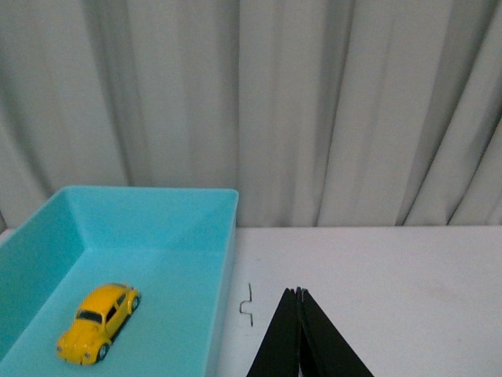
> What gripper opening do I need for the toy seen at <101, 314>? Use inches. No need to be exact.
2
